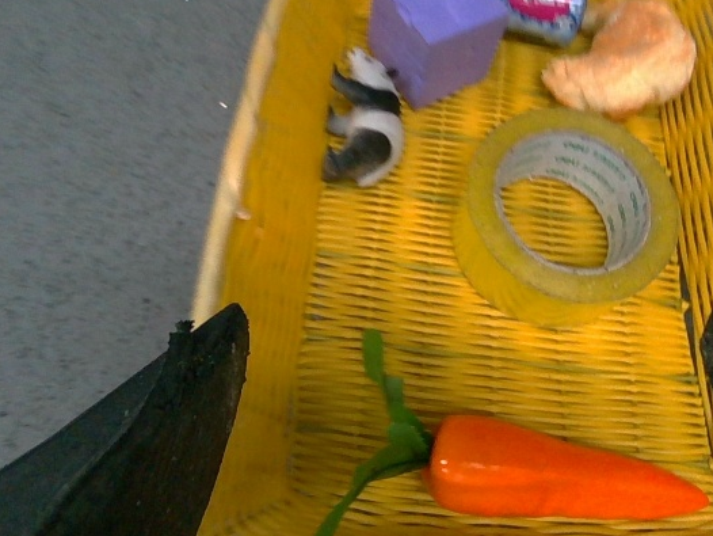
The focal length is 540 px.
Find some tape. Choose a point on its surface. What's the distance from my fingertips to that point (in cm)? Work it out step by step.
Where the fingertips would meet: pixel (474, 326), depth: about 10.2 cm
Tape: pixel (578, 148), depth: about 29.7 cm
Forward = object depth - fingertip depth = 29.7 - 10.2 = 19.5 cm
Right of the fingertips: about 7.7 cm
Down from the fingertips: about -6.2 cm
Straight-line distance = sqrt(forward^2 + right^2 + down^2) = sqrt(19.5^2 + 7.7^2 + (-6.2)^2) = 21.9 cm
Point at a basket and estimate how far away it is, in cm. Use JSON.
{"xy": [326, 261], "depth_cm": 29.2}
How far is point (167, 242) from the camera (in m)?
0.294
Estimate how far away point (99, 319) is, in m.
0.272
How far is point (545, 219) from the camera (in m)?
0.323
